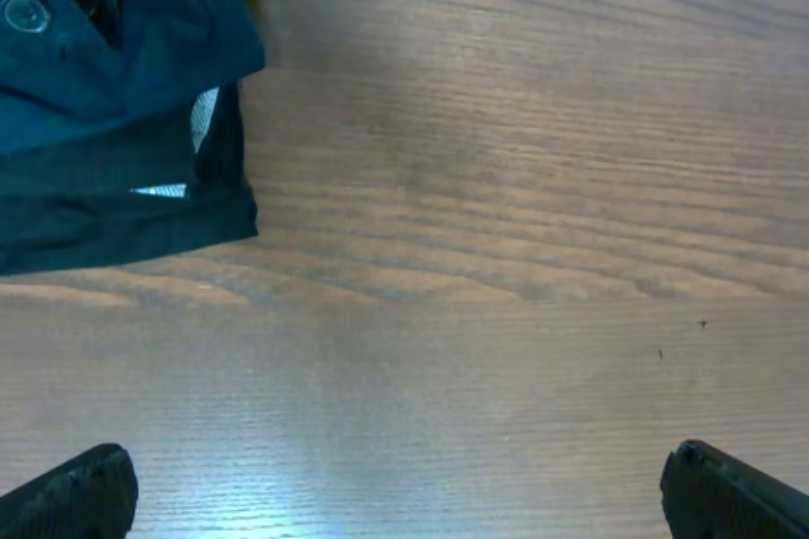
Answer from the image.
To touch the button, the robot must shift its gripper 148 mm to the left, 68 mm up and 171 mm forward.
